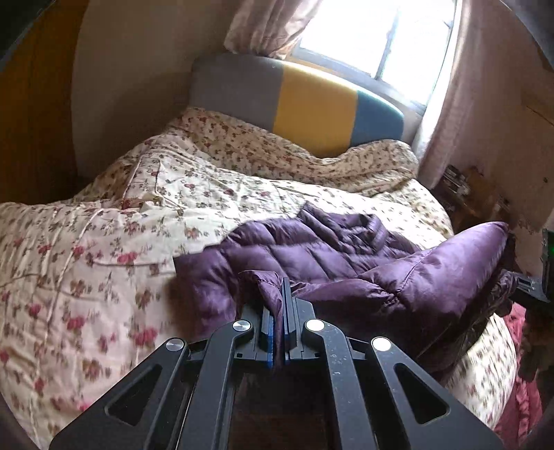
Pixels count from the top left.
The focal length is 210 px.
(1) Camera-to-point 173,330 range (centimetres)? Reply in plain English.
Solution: Depth: 19.5 cm.
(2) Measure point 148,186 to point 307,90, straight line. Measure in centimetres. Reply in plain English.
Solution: roughly 74.8 cm
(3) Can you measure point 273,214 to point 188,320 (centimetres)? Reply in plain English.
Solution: Roughly 33.5 cm.
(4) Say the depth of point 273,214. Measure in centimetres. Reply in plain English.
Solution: 49.9 cm from the camera.
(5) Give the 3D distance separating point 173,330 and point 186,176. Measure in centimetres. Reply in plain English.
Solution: Around 41.4 cm, point to point.
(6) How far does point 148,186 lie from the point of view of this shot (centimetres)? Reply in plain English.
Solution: It's about 41.0 cm away.
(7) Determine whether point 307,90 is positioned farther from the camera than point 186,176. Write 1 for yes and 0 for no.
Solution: 1
